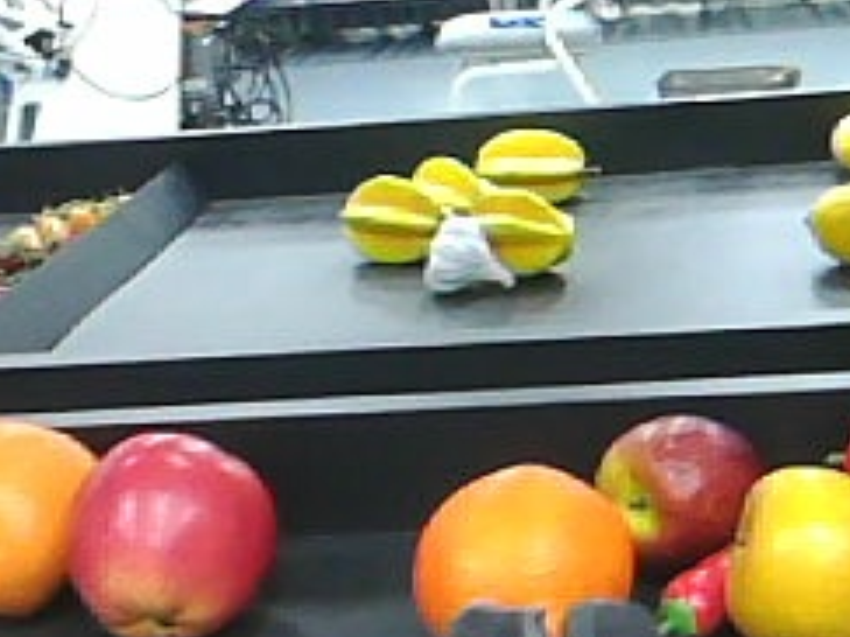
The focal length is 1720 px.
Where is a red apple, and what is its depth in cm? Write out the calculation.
Pixel: (173, 554)
Endpoints: (123, 634), (215, 449)
Span in the image = √((215 − 123)² + (634 − 449)²) = 207 px
True span ≈ 9.2 cm
Distance from the camera = focal length × true span ÷ span in the image = 1720 × 9.2 ÷ 207 = 76.4 cm
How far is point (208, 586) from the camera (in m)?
0.79
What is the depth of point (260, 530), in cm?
81.2
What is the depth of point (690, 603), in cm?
76.1
